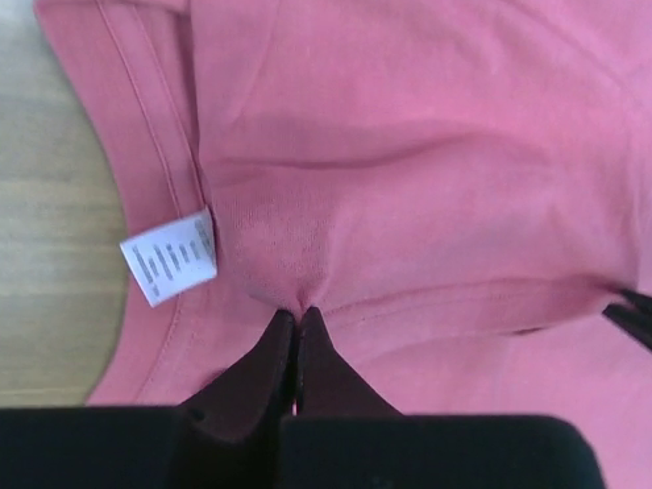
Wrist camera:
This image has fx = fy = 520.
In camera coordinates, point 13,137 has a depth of 17 cm.
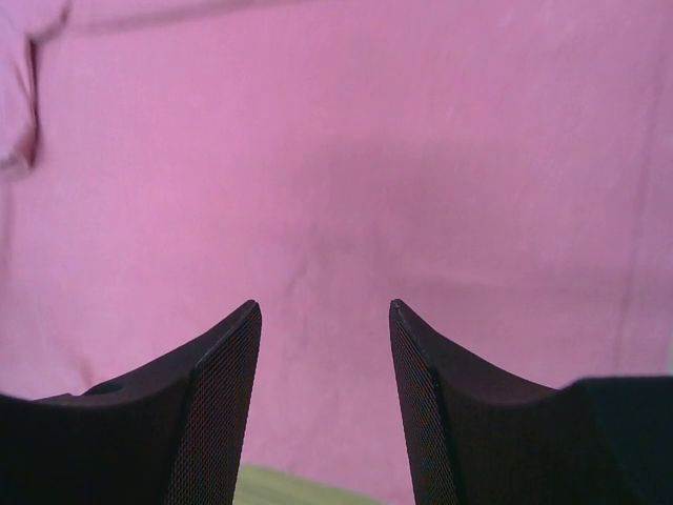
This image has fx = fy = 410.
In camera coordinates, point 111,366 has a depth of 32 cm.
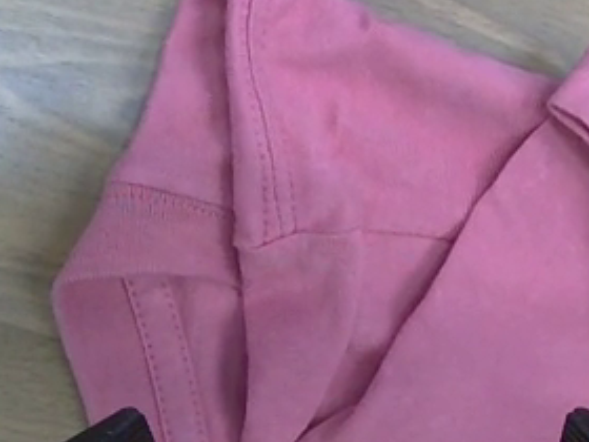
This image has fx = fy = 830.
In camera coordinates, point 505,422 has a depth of 23 cm.
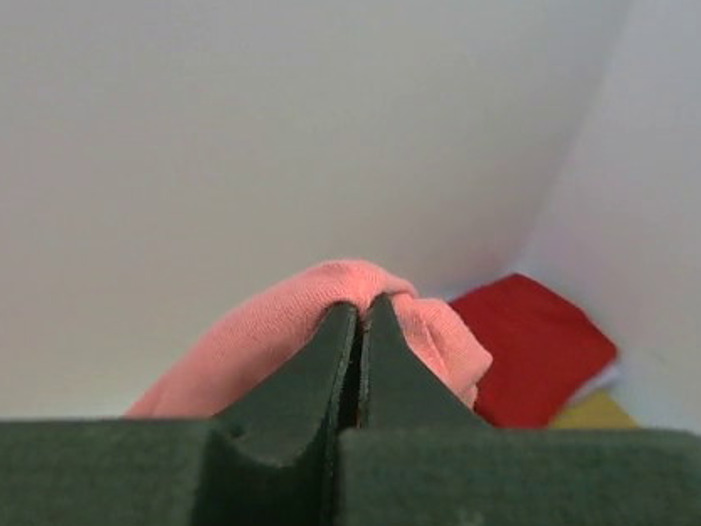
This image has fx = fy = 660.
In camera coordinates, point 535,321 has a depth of 92 cm.
